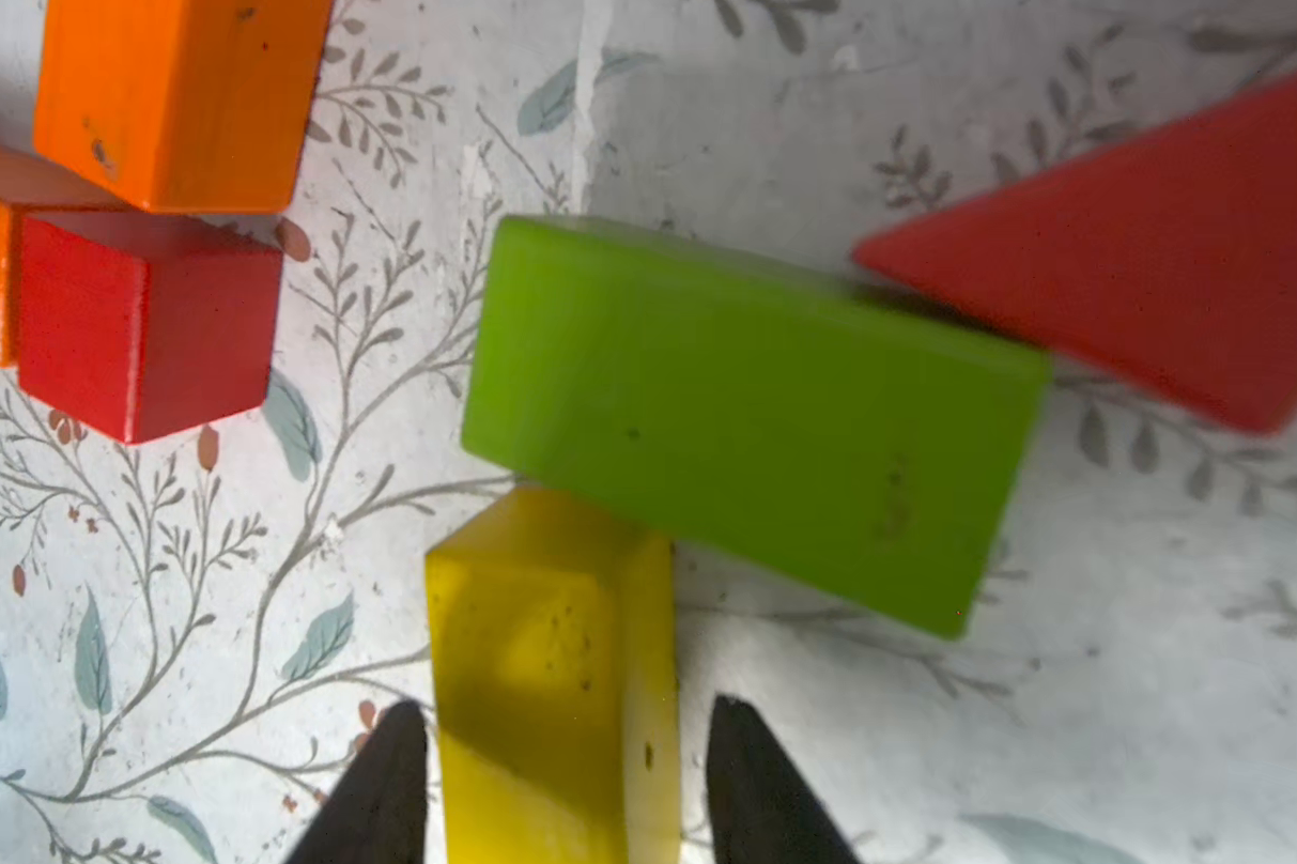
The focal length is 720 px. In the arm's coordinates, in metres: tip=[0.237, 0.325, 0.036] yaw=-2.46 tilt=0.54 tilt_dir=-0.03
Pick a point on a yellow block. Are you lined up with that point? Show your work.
Yellow block: at (553, 733)
Going straight down, the gripper lands at: (583, 738)
Offset right in the image ≈ -0.003 m
Offset up in the image ≈ 0.003 m
Image right, in the arm's axes = (cos(yaw), sin(yaw)) = (cos(-2.46), sin(-2.46)) = (-0.777, -0.630)
Image up, in the arm's axes = (-sin(yaw), cos(yaw)) = (0.630, -0.777)
Move = offset right * image right + offset up * image up = -0.003 * (-0.777, -0.630) + 0.003 * (0.630, -0.777) = (0.004, 0.000) m
Target = tip + move = (0.237, 0.325) + (0.004, 0.000) = (0.241, 0.325) m
Length of the move = sqrt(0.004^2 + 0.000^2) = 0.004 m
Lined up (within 0.02 m)? 0.004 < 0.02, so yes
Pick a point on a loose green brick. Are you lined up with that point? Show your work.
Loose green brick: at (750, 421)
Going straight down, the gripper lands at: (583, 738)
Offset right in the image ≈ 0.020 m
Offset up in the image ≈ 0.043 m
Image right, in the arm's axes = (cos(yaw), sin(yaw)) = (cos(-2.46), sin(-2.46)) = (-0.777, -0.630)
Image up, in the arm's axes = (-sin(yaw), cos(yaw)) = (0.630, -0.777)
Move = offset right * image right + offset up * image up = 0.020 * (-0.777, -0.630) + 0.043 * (0.630, -0.777) = (0.012, -0.046) m
Target = tip + move = (0.237, 0.325) + (0.012, -0.046) = (0.249, 0.279) m
Length of the move = sqrt(0.012^2 + (-0.046)^2) = 0.048 m
Lined up (within 0.02 m)? 0.048 >= 0.02, so no
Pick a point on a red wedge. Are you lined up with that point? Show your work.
Red wedge: at (1194, 279)
Going straight down, the gripper lands at: (583, 738)
Offset right in the image ≈ 0.059 m
Offset up in the image ≈ 0.058 m
Image right, in the arm's axes = (cos(yaw), sin(yaw)) = (cos(-2.46), sin(-2.46)) = (-0.777, -0.630)
Image up, in the arm's axes = (-sin(yaw), cos(yaw)) = (0.630, -0.777)
Move = offset right * image right + offset up * image up = 0.059 * (-0.777, -0.630) + 0.058 * (0.630, -0.777) = (-0.009, -0.082) m
Target = tip + move = (0.237, 0.325) + (-0.009, -0.082) = (0.228, 0.243) m
Length of the move = sqrt((-0.009)^2 + (-0.082)^2) = 0.082 m
Lined up (within 0.02 m)? 0.082 >= 0.02, so no
